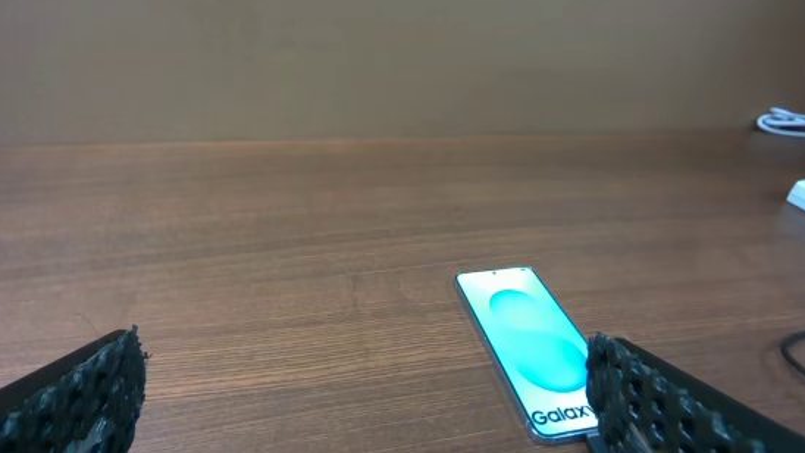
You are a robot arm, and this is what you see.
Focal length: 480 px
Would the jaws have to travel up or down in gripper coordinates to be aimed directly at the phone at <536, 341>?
Down.
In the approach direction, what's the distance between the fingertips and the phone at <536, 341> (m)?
0.177 meters.
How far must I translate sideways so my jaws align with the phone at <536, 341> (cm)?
11.1 centimeters to the right.
